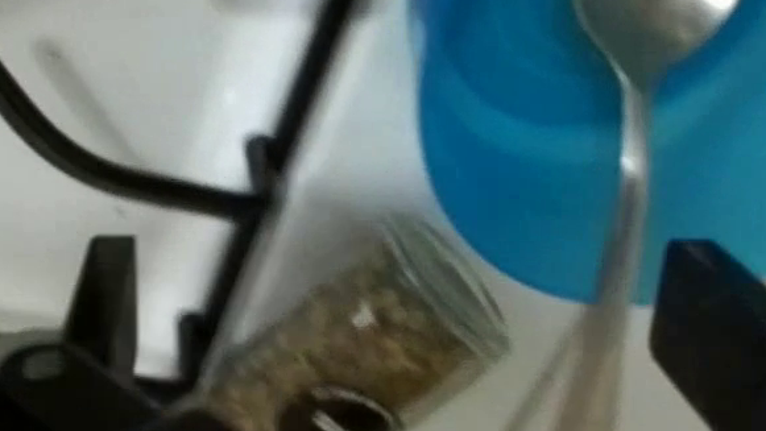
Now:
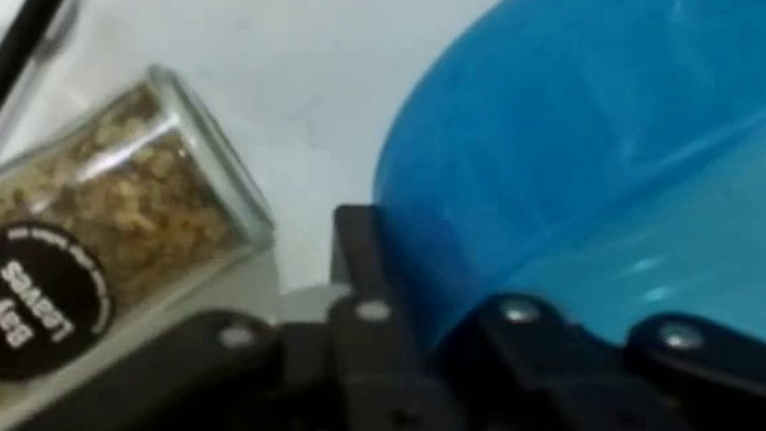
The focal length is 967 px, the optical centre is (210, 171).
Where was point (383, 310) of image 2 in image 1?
on the gripper
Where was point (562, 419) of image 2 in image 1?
on the gripper
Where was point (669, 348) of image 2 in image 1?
on the gripper
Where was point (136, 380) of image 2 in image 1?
on the gripper
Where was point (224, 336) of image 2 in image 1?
on the gripper
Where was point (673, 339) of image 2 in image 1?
on the gripper
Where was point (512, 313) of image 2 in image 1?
on the gripper
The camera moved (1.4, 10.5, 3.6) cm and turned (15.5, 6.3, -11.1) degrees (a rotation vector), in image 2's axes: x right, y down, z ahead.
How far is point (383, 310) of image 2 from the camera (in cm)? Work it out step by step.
In image 1: it moves with the camera, so can't triangulate
Depth by eye ≈ 12.7 cm
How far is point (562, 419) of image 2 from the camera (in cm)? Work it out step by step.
In image 1: it moves with the camera, so can't triangulate
Depth by eye ≈ 9.8 cm
